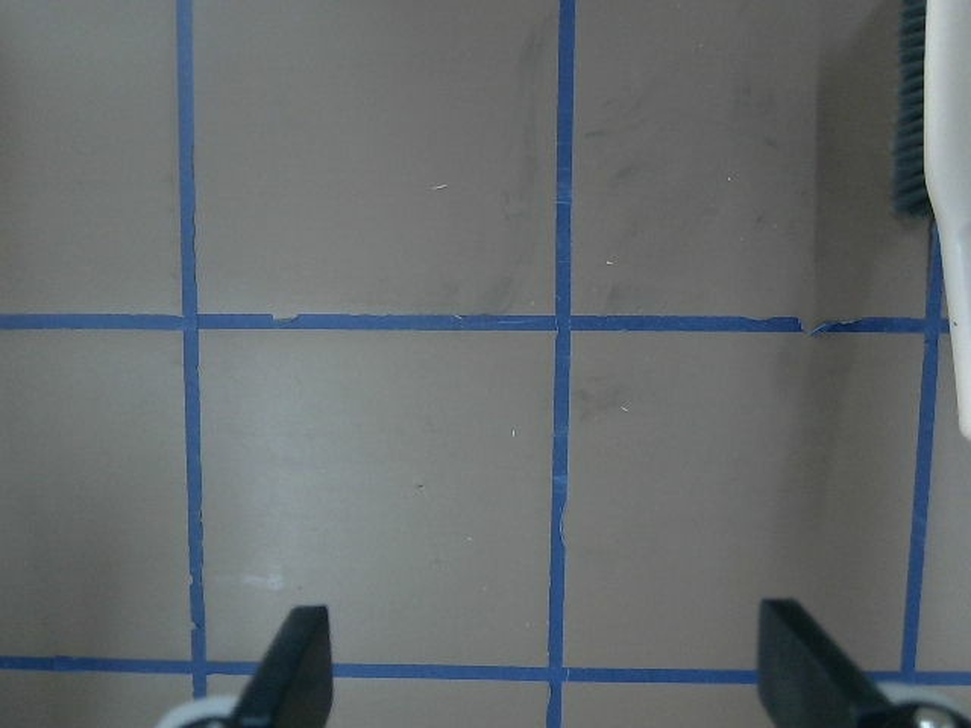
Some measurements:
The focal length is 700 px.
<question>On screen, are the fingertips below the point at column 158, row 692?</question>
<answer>No.</answer>
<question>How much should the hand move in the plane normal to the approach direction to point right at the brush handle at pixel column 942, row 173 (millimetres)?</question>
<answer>It's 239 mm right and 141 mm up in the gripper's frame.</answer>
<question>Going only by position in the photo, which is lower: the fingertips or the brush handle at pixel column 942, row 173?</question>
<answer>In the photo, the fingertips appear lower than the brush handle at pixel column 942, row 173.</answer>
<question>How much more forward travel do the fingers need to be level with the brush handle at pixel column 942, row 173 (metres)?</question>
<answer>Close to 0.249 m.</answer>
